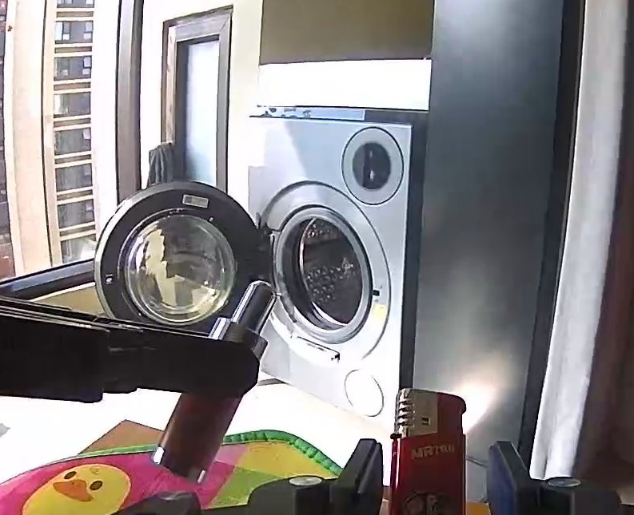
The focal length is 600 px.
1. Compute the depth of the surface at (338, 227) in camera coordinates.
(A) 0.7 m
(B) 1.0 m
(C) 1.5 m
C
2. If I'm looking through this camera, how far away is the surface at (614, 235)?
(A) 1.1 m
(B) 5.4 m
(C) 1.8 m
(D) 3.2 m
A
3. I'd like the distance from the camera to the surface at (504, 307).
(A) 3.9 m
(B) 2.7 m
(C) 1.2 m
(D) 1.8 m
C
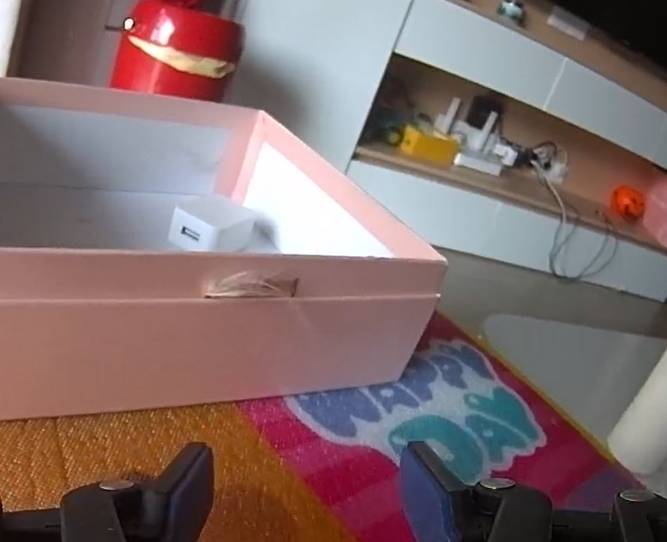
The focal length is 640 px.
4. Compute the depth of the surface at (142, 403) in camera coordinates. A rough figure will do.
0.2 m.
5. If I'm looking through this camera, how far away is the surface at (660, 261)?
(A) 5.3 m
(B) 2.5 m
B
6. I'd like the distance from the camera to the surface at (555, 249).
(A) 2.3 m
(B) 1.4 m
A
